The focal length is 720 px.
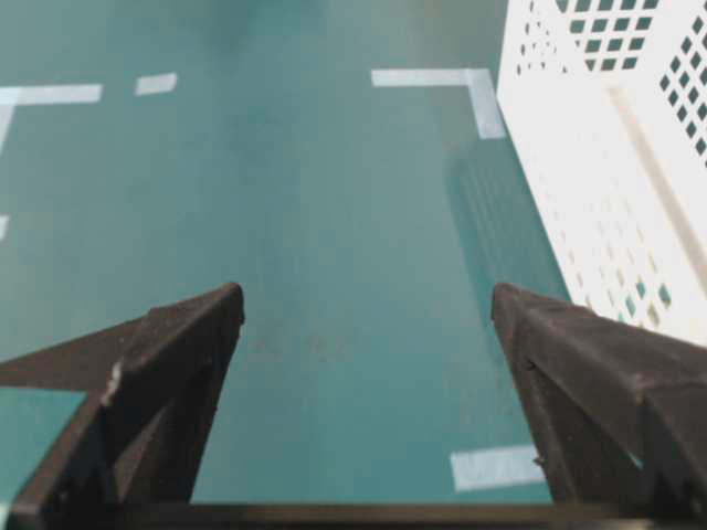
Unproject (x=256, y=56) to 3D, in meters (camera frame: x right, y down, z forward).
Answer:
(-0.068, -0.161, 0.529)

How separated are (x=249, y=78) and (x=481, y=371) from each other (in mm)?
272

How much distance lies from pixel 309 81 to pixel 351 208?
12.3cm

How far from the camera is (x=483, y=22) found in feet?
1.844

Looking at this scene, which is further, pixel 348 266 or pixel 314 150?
pixel 314 150

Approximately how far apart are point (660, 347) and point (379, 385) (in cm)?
27.8

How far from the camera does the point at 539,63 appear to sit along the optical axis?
0.411 metres

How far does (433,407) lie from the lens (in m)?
0.372

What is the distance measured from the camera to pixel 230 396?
14.61 inches

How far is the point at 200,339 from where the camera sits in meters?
0.125

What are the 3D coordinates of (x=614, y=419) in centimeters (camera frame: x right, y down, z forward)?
(3.6, 1.9, 9.7)

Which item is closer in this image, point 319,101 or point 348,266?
point 348,266

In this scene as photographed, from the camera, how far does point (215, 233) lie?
17.04 inches

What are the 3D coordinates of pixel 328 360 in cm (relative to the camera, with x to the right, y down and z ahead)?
(-1.1, 4.6, 38.6)

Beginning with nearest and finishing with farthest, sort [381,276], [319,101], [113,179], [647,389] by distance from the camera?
[647,389], [381,276], [113,179], [319,101]

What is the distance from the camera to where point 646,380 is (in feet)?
0.303

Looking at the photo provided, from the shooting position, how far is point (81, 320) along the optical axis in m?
0.395

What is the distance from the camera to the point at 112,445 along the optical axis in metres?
0.092

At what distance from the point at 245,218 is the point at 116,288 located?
87 millimetres

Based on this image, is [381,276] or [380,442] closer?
[380,442]

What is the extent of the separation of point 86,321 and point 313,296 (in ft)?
0.411

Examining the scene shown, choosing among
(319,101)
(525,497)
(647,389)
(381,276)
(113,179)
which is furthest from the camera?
(319,101)

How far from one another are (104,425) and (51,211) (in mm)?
386
